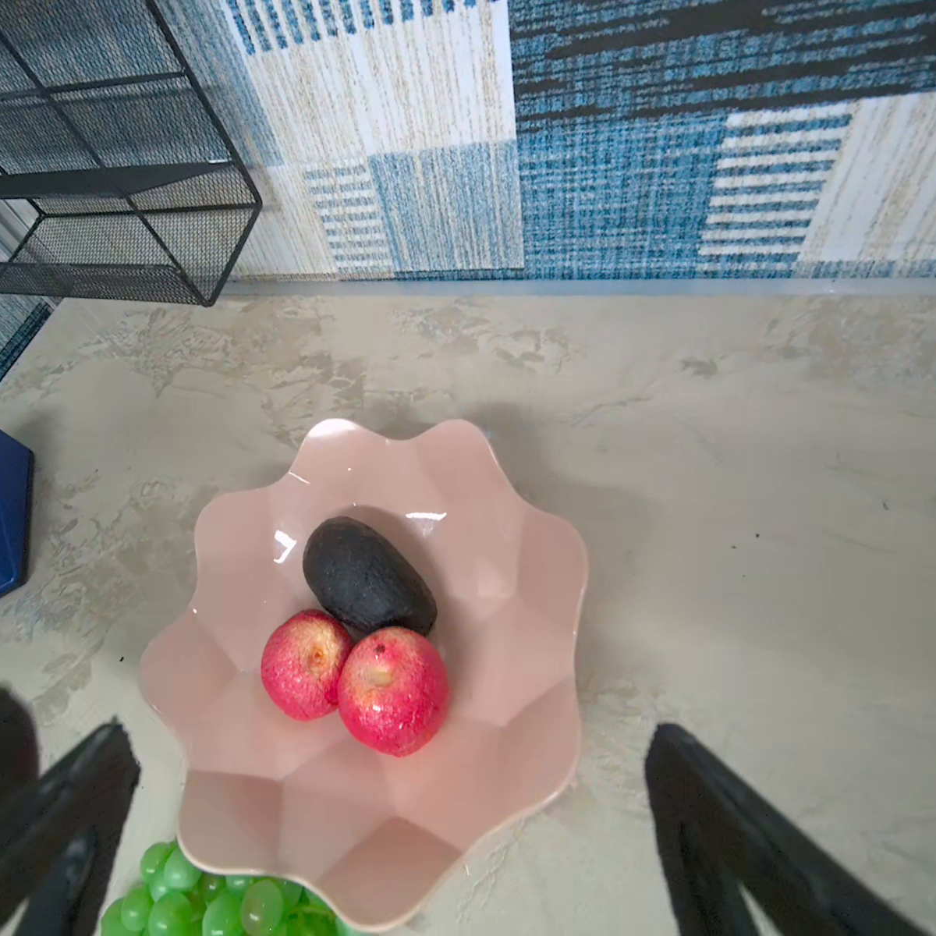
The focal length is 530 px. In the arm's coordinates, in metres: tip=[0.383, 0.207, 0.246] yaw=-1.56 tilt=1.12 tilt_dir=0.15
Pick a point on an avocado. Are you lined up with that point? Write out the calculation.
Avocado: pixel (374, 593)
Spot straight below the gripper: (495, 823)
Gap right in the image: about -0.055 m
Gap up in the image: about 0.107 m
Image right, in the arm's axes = (cos(yaw), sin(yaw)) = (cos(-1.56), sin(-1.56)) = (0.011, -1.000)
Image up, in the arm's axes = (-sin(yaw), cos(yaw)) = (1.000, 0.011)
Move = gap right * image right + gap up * image up = -0.055 * (0.011, -1.000) + 0.107 * (1.000, 0.011) = (0.106, 0.056) m
Goal = tip + move = (0.383, 0.207) + (0.106, 0.056) = (0.489, 0.263) m
Length of the move = sqrt(0.106^2 + 0.056^2) = 0.120 m
Lined up (within 0.02 m)? 0.120 >= 0.02, so no
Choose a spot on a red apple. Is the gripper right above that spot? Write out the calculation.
Red apple: pixel (395, 680)
Spot straight below the gripper: (495, 823)
Gap right in the image: about -0.042 m
Gap up in the image: about 0.059 m
Image right, in the arm's axes = (cos(yaw), sin(yaw)) = (cos(-1.56), sin(-1.56)) = (0.011, -1.000)
Image up, in the arm's axes = (-sin(yaw), cos(yaw)) = (1.000, 0.011)
Move = gap right * image right + gap up * image up = -0.042 * (0.011, -1.000) + 0.059 * (1.000, 0.011) = (0.059, 0.043) m
Goal = tip + move = (0.383, 0.207) + (0.059, 0.043) = (0.442, 0.250) m
Length of the move = sqrt(0.059^2 + 0.043^2) = 0.073 m
Lined up (within 0.02 m)? 0.073 >= 0.02, so no
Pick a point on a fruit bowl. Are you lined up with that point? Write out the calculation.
Fruit bowl: pixel (317, 810)
Spot straight below the gripper: (495, 823)
Gap right in the image: about -0.093 m
Gap up in the image: about 0.009 m
Image right, in the arm's axes = (cos(yaw), sin(yaw)) = (cos(-1.56), sin(-1.56)) = (0.011, -1.000)
Image up, in the arm's axes = (-sin(yaw), cos(yaw)) = (1.000, 0.011)
Move = gap right * image right + gap up * image up = -0.093 * (0.011, -1.000) + 0.009 * (1.000, 0.011) = (0.008, 0.093) m
Goal = tip + move = (0.383, 0.207) + (0.008, 0.093) = (0.391, 0.300) m
Length of the move = sqrt(0.008^2 + 0.093^2) = 0.093 m
Lined up (within 0.02 m)? 0.093 >= 0.02, so no
